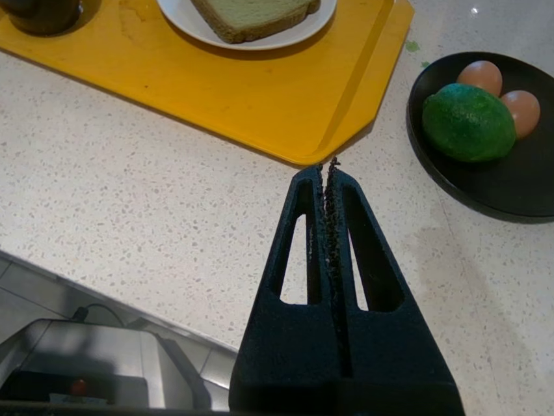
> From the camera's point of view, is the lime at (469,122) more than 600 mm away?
no
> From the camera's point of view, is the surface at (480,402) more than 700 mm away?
no
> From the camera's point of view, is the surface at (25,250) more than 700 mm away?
no
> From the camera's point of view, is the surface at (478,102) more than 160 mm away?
yes
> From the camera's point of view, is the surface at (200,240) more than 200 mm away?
yes
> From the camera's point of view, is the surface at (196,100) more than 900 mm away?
no
